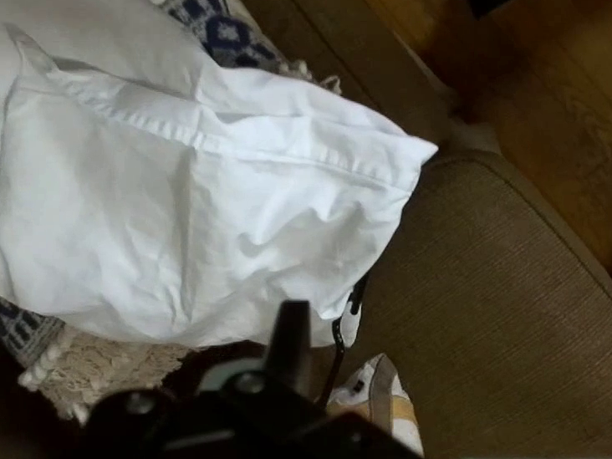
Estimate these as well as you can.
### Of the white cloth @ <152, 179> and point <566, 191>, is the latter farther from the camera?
Yes.

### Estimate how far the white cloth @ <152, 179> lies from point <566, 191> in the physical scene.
Roughly 69.9 centimetres.

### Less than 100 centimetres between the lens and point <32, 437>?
Yes.

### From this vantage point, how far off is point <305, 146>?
Roughly 42.6 centimetres.

